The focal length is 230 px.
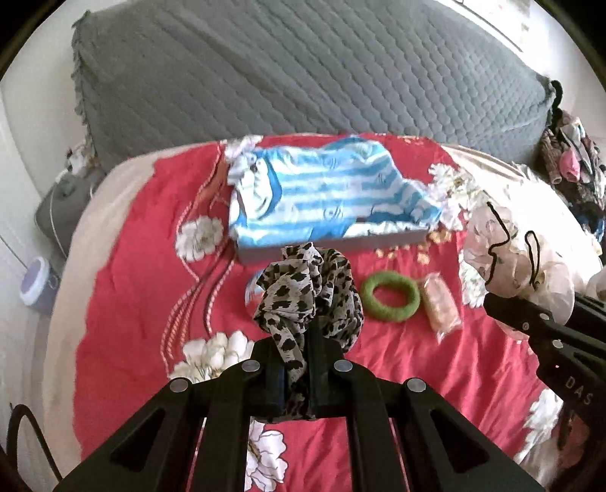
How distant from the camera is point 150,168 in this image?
0.497 meters

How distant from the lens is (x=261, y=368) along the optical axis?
0.258 ft

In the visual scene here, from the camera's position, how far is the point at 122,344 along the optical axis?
24.7 cm

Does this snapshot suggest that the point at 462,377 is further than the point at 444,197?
No

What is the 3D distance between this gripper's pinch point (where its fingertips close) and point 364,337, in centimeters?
17.7

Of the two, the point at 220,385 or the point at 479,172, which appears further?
the point at 479,172

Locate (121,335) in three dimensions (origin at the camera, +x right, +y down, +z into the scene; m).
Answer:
(-0.259, 0.110, 0.254)

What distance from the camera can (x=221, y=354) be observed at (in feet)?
0.857

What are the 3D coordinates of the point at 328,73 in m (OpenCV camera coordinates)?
(0.079, -0.514, 0.497)

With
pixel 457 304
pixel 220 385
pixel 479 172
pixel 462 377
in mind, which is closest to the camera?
pixel 220 385

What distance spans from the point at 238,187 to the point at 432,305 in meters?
0.341

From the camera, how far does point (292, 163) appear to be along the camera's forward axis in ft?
1.494

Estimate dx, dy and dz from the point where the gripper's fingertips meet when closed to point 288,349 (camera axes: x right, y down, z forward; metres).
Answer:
(-0.004, 0.000, -0.045)

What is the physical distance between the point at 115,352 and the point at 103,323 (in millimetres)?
54

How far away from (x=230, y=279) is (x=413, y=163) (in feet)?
1.597

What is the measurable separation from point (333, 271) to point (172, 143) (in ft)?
2.341

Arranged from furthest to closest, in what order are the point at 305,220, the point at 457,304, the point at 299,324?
1. the point at 305,220
2. the point at 457,304
3. the point at 299,324

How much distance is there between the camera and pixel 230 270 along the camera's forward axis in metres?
0.334

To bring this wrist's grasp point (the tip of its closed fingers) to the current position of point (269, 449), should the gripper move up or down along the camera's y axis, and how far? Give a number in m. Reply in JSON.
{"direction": "down", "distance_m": 0.176}

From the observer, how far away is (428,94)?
48.6 cm

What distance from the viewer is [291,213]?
39.0 centimetres

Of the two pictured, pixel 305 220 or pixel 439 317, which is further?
pixel 305 220

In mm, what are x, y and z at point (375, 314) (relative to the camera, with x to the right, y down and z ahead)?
(96, 70, 280)

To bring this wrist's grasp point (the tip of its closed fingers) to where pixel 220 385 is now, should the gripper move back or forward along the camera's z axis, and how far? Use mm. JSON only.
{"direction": "back", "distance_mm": 64}

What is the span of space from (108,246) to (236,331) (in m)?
0.323

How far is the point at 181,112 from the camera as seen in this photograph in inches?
20.40

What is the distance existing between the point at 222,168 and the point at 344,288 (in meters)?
0.453
